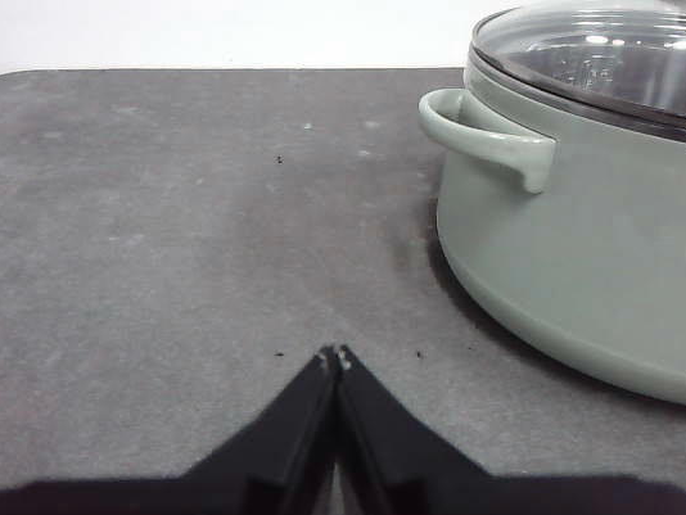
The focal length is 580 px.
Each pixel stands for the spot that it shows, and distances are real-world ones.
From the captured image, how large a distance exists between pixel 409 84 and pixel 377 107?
95mm

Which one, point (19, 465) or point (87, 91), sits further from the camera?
point (87, 91)

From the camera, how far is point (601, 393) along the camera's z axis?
28.7 centimetres

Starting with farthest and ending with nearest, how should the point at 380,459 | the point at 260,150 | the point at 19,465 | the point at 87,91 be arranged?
the point at 87,91, the point at 260,150, the point at 19,465, the point at 380,459

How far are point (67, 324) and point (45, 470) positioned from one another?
0.096m

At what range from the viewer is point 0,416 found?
26.7 cm

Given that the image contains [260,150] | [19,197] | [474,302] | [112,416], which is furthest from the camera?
[260,150]

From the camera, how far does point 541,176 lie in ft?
0.803

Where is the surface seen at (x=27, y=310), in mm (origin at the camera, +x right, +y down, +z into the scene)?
(-179, 30, 330)

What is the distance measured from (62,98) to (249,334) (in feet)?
1.534

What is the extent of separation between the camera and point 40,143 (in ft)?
1.746

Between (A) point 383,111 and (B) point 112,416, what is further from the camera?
(A) point 383,111

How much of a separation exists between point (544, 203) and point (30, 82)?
2.153 feet

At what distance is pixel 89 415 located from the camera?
26.9 centimetres

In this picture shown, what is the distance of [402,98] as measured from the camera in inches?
25.56

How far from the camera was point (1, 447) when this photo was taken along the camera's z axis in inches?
9.96

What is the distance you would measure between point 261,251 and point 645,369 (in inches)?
9.16

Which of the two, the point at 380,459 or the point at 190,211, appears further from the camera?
the point at 190,211

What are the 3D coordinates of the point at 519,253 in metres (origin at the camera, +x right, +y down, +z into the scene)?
(0.082, -0.002, 0.272)

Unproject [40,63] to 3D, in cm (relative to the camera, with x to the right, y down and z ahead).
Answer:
(-37.3, -24.0, 71.4)

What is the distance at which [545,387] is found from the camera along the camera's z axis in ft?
0.950

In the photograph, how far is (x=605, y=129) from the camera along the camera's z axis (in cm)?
22.2

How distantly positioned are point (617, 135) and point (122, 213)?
0.334 metres
